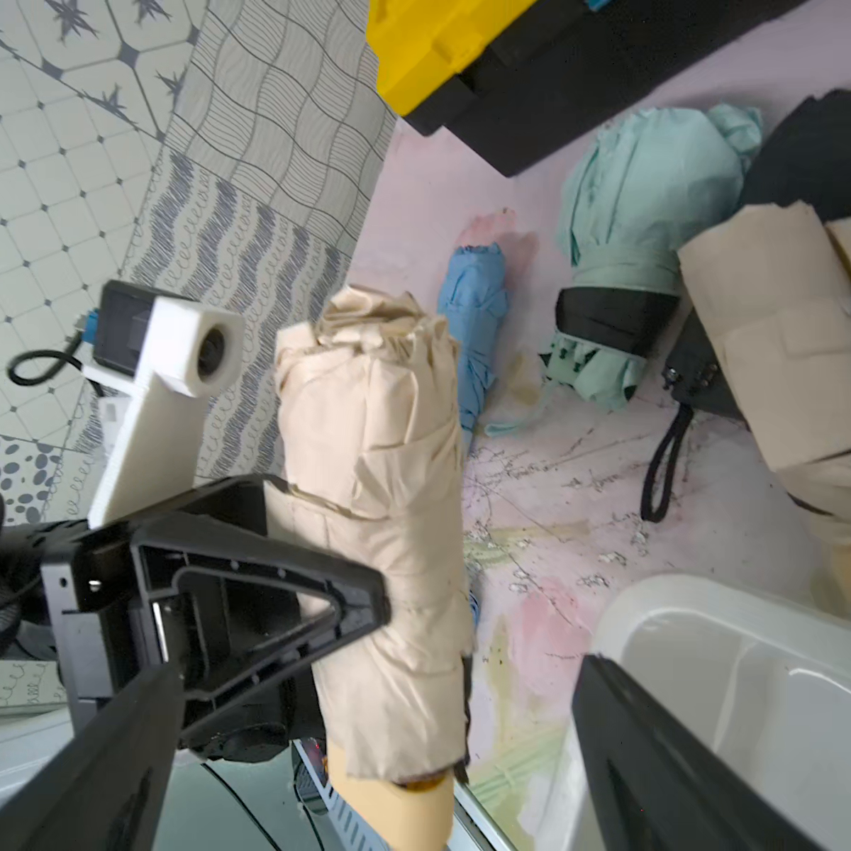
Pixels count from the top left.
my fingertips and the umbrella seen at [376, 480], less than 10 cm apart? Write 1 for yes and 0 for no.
1
